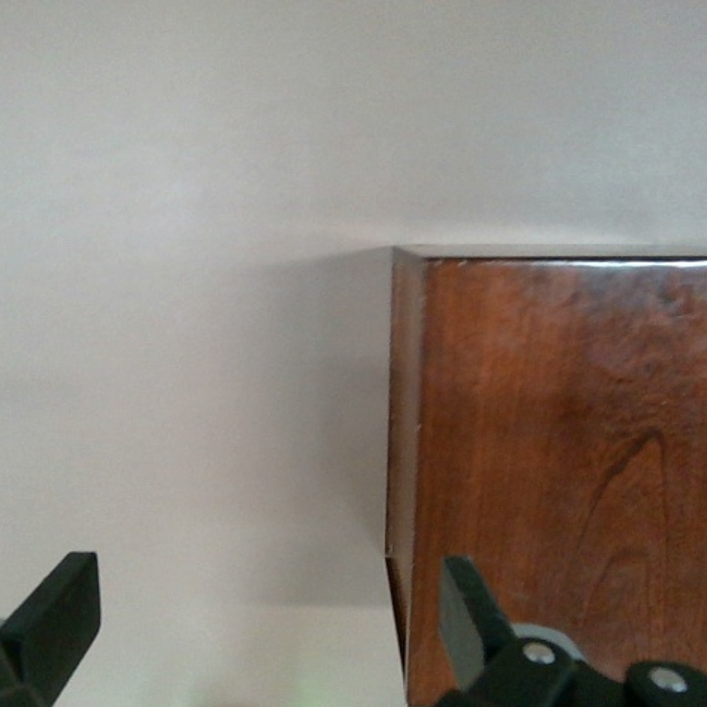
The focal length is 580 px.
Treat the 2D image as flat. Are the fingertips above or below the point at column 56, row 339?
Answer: below
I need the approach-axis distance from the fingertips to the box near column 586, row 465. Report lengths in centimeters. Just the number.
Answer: 22.9
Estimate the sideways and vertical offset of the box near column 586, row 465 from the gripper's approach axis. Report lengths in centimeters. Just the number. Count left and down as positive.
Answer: (-20.1, 2.5)
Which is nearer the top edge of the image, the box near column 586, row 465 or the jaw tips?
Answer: the box near column 586, row 465
